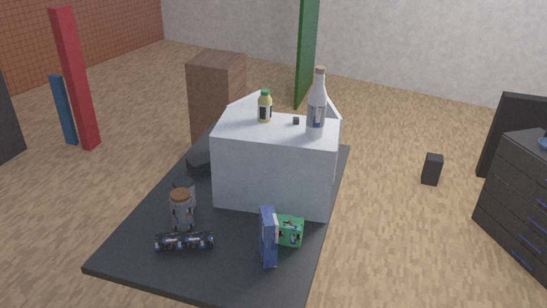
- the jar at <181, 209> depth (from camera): 4.3 ft
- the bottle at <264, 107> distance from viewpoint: 4.5 ft
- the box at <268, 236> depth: 3.9 ft
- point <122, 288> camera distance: 7.2 ft
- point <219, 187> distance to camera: 4.7 ft
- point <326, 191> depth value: 4.5 ft
